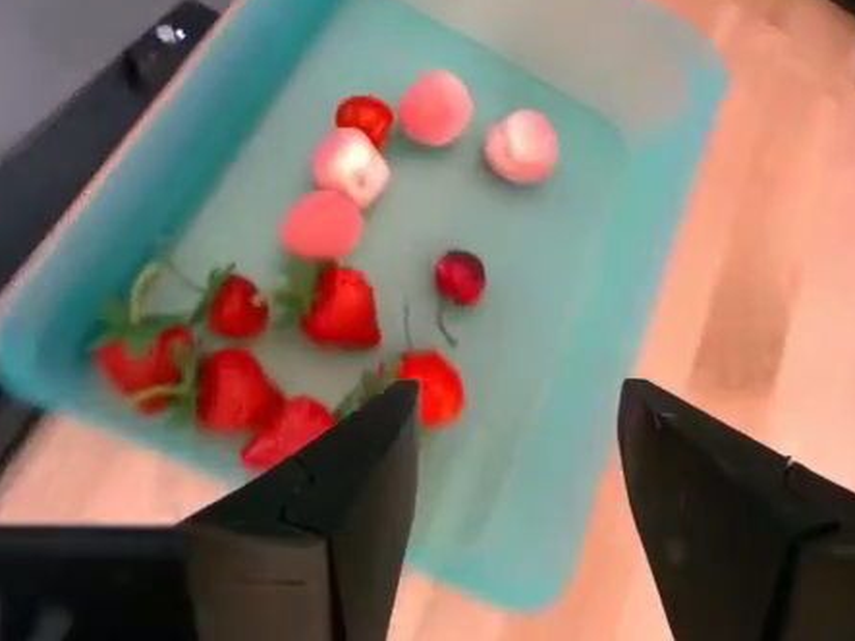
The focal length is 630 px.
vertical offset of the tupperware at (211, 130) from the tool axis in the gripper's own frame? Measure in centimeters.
3.5 up
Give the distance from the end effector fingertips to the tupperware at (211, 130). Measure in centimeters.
19.2
